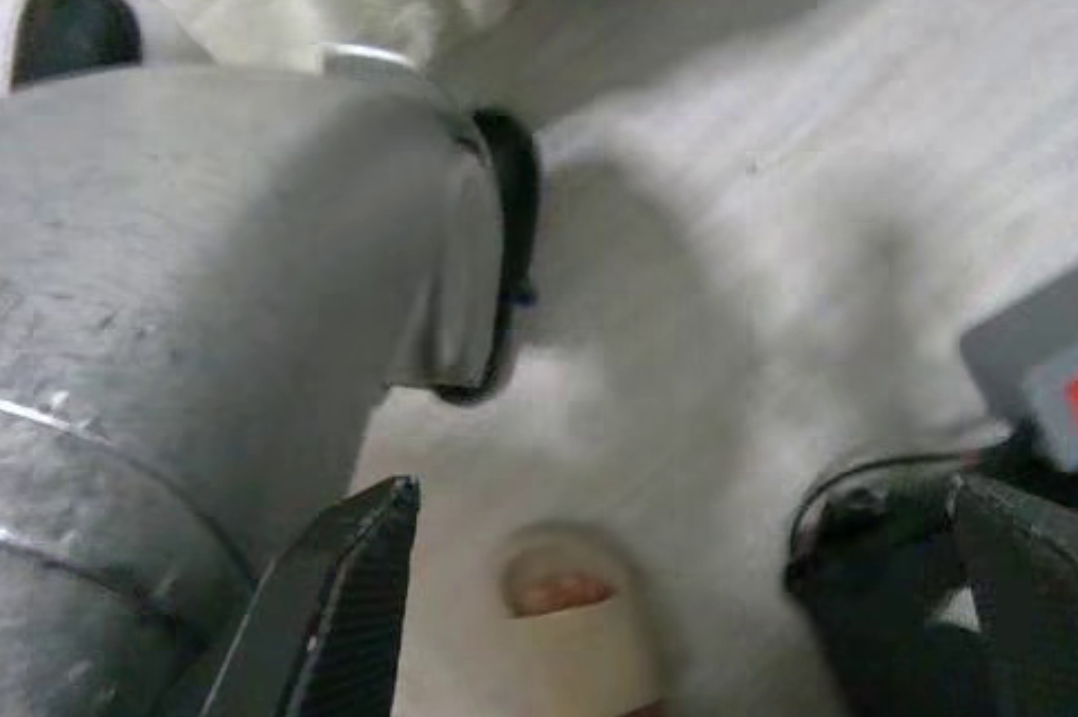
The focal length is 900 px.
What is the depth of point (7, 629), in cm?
7.8
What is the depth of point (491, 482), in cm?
65.0
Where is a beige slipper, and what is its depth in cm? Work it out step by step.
Pixel: (606, 666)
Endpoints: (516, 639), (641, 606)
Size in pixels = sqrt((641 - 516)^2 + (639 - 606)^2) = 129 px
True size: about 9.5 cm
Distance from the camera = focal length * true size / size in pixels = 900 * 9.5 / 129 = 66.3 cm
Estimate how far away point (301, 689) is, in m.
0.07
